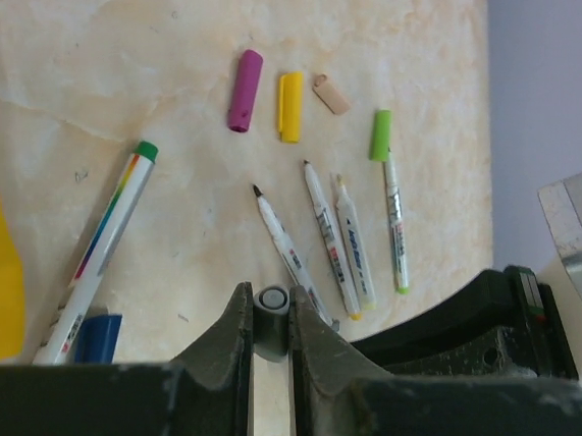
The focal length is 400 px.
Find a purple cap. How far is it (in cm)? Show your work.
Location: (250, 65)
Edges: (236, 130), (253, 51)
Apparent span = √((253 - 236)² + (130 - 51)²) = 81 px
Physical span ≈ 4.4 cm
Depth = focal length · physical span / apparent span = 400 · 4.4 / 81 = 21.7 cm
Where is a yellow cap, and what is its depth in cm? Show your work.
Location: (291, 84)
Edges: (290, 73), (290, 142)
Apparent span = 142 - 73 = 69 px
Physical span ≈ 4.0 cm
Depth = focal length · physical span / apparent span = 400 · 4.0 / 69 = 23.2 cm
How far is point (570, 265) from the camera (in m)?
0.130
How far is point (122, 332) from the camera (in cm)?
17.8
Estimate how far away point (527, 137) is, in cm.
56.2
